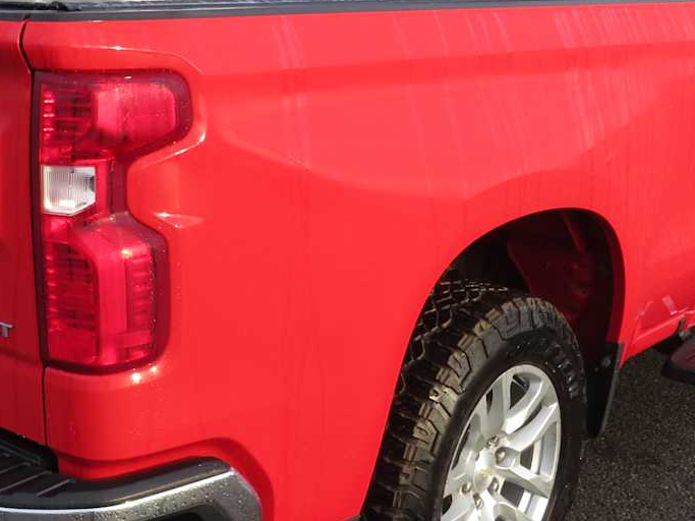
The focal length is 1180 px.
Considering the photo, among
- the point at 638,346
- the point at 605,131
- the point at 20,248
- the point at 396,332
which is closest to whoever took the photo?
the point at 20,248

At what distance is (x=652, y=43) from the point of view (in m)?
2.96

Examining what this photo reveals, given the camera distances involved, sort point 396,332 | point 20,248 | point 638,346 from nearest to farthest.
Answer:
point 20,248 → point 396,332 → point 638,346

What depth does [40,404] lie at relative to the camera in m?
1.88

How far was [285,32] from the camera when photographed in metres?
1.99

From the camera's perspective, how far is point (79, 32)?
1732 millimetres

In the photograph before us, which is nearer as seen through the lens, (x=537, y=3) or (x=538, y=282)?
(x=537, y=3)

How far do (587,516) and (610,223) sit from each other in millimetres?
1003

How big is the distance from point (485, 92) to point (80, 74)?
37.9 inches

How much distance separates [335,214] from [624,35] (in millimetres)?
1122

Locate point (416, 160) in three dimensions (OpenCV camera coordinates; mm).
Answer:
(130, -191, 2243)

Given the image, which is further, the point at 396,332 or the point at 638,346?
the point at 638,346

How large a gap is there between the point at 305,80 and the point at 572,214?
1077 millimetres

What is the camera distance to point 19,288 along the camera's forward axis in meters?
1.85

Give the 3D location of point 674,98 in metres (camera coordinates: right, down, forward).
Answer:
(0.83, -0.42, 3.06)

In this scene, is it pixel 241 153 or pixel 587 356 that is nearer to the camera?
pixel 241 153

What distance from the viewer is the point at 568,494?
2.97m

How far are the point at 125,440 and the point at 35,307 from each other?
0.25 metres

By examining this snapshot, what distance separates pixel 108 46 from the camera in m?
1.74

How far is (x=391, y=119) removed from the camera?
2192 millimetres

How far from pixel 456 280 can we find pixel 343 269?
64 centimetres

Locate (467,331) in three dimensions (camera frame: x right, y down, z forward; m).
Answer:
(0.25, 0.15, 2.51)

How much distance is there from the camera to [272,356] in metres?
2.03
